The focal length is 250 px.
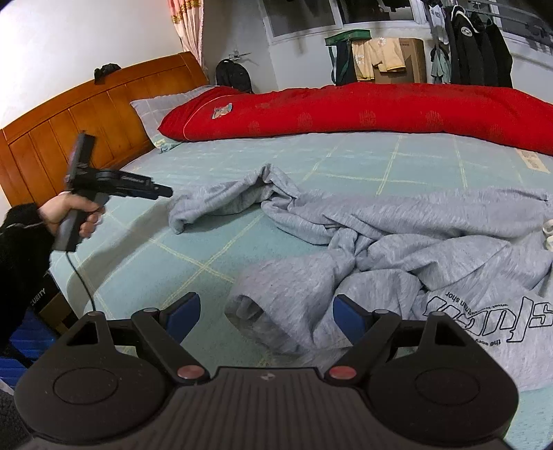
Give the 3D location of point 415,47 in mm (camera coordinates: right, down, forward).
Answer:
(1040, -1375, 1238)

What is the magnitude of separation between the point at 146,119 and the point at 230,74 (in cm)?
92.4

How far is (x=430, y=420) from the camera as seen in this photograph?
0.132 ft

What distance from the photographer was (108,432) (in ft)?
0.12

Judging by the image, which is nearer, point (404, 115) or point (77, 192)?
point (77, 192)

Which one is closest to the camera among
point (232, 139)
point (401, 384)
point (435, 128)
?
point (401, 384)

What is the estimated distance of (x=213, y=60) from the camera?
174.9cm

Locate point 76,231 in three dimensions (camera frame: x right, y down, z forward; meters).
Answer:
(-0.283, -0.016, 0.314)

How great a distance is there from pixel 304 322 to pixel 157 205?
1.795 ft

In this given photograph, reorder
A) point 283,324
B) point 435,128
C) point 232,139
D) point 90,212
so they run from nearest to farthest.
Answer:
point 283,324 → point 90,212 → point 435,128 → point 232,139

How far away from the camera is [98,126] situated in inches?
43.03

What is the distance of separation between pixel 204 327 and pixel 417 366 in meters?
0.25

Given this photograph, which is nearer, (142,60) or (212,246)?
(212,246)

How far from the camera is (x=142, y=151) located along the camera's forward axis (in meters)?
1.32

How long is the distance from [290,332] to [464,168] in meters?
0.54

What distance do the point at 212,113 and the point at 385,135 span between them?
0.74 metres

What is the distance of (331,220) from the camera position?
0.31 meters

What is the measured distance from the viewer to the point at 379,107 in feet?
2.16

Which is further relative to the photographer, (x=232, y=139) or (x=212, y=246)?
(x=232, y=139)

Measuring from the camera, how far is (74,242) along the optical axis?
1.030ft

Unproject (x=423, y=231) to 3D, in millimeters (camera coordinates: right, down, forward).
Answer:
(155, -12, 229)

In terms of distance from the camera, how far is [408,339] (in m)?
0.09

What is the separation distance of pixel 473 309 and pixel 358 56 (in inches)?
76.46
